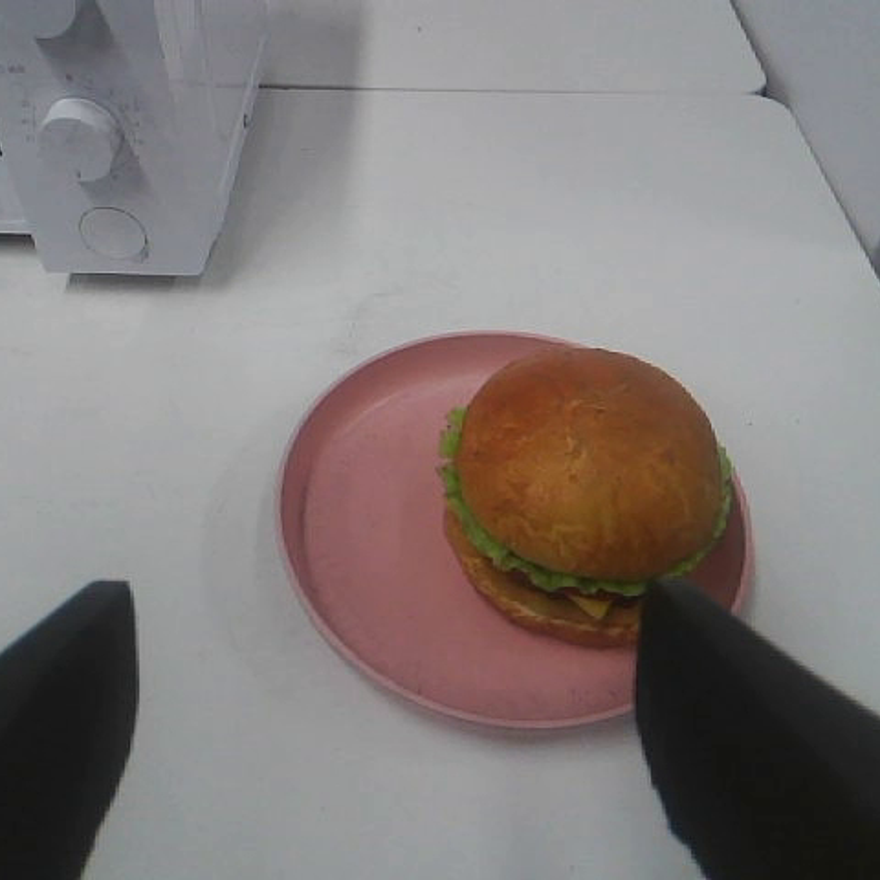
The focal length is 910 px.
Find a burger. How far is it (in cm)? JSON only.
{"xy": [585, 468], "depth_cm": 32.8}
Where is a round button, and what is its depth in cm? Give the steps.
Position in the image: (109, 230)
Endpoints: (81, 233), (143, 233)
Size in pixels = 143 - 81 = 62 px
Physical size: about 3.4 cm
Distance from the camera = focal length * physical size / size in pixels = 910 * 3.4 / 62 = 49.9 cm
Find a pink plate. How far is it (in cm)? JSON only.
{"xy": [385, 594], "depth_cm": 39.9}
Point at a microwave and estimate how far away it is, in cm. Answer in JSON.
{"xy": [81, 127], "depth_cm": 44.1}
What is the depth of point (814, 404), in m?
0.484
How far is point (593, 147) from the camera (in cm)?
64.9
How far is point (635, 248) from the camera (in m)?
0.573
